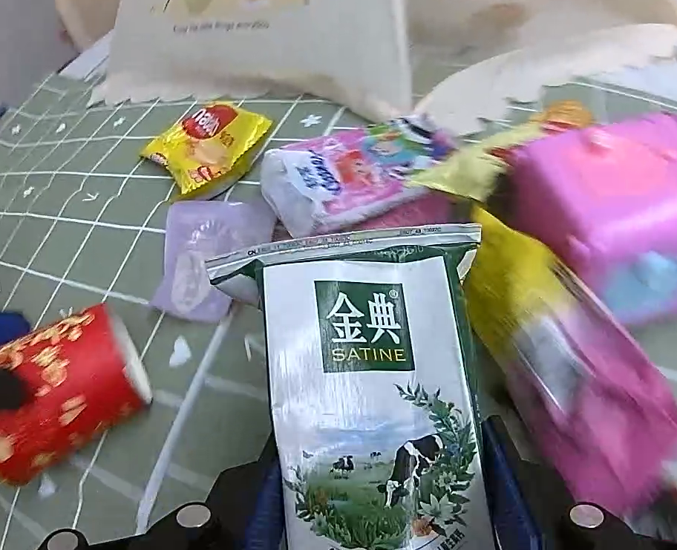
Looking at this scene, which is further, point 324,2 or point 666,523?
point 324,2

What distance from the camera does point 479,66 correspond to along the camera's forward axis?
292 mm

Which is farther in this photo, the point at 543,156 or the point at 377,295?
the point at 543,156

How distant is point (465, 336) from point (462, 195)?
102mm

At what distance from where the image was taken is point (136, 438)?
19.5 cm

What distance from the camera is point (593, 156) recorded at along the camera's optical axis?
0.519 feet

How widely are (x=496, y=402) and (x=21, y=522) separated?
0.25 m

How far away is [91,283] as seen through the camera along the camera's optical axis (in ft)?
0.85

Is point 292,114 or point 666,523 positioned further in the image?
point 292,114

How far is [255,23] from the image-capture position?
32.0cm

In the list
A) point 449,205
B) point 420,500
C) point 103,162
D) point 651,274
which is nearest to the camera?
point 420,500

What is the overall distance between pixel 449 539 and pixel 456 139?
0.24 meters

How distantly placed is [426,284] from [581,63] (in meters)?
0.32

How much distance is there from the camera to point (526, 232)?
17.3 cm

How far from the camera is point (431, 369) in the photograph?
0.350ft

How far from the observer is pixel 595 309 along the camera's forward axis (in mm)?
142

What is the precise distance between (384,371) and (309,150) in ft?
0.60

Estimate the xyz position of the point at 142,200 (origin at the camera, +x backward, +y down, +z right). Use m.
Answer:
(-0.296, -0.053, -0.136)

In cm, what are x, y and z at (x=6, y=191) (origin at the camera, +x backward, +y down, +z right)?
(-35.7, -8.8, -32.7)

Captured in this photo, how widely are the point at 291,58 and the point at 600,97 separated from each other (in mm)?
239

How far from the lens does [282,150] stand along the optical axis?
0.841ft

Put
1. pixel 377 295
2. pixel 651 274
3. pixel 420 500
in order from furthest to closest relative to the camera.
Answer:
1. pixel 651 274
2. pixel 377 295
3. pixel 420 500

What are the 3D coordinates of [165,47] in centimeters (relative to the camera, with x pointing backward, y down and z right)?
(-37.3, -21.5, -16.6)
